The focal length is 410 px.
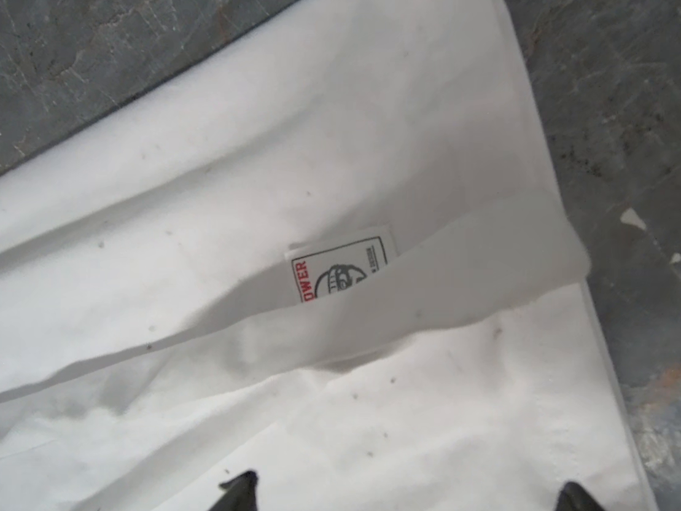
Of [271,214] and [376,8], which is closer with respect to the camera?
[376,8]

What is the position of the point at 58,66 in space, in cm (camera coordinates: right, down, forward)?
(-11.0, -7.1, 19.0)

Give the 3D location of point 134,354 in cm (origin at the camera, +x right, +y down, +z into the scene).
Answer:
(-8.2, 3.8, 18.6)

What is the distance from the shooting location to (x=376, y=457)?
0.493ft

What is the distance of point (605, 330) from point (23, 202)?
0.24 metres

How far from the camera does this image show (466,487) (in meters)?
0.14

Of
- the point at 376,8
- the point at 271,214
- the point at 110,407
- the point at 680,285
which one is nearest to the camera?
the point at 680,285

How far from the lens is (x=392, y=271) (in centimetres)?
14.1

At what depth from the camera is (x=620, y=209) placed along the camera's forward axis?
11.5cm

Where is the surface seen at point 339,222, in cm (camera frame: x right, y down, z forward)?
(0.1, -1.1, 14.8)

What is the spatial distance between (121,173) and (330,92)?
3.62 inches

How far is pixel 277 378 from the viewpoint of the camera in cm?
16.0

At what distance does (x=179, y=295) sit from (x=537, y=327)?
0.14 m

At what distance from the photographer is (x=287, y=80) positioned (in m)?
0.15

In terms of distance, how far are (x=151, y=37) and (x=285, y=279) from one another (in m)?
0.10

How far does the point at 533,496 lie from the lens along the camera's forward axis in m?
0.13

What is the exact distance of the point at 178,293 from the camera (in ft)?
0.58

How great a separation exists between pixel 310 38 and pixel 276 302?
8.8 centimetres

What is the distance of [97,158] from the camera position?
0.19 meters

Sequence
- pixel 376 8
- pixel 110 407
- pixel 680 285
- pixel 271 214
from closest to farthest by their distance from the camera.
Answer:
pixel 680 285 < pixel 376 8 < pixel 271 214 < pixel 110 407

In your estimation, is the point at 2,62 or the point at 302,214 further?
the point at 2,62

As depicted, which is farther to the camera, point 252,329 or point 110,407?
point 110,407
